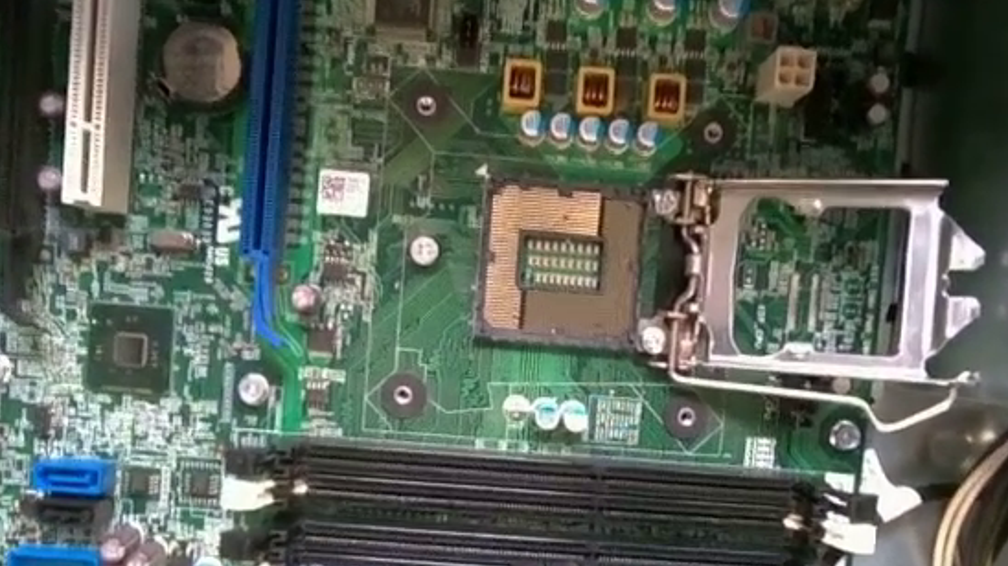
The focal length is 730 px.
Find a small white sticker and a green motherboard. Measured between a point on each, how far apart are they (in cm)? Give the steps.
Small white sticker: pixel (343, 192), depth ≈ 18.7 cm
Green motherboard: pixel (512, 76), depth ≈ 18.3 cm
Difference across the image ≈ 5.2 cm
Depth difference = 18.7 − 18.3 = 0.4 cm
Straight-line distance = √(difference across the image² + depth difference²) = √(5.2² + 0.4²) = 5.2 cm
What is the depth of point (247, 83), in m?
0.183
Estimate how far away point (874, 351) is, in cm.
19.2
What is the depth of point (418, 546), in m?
0.187
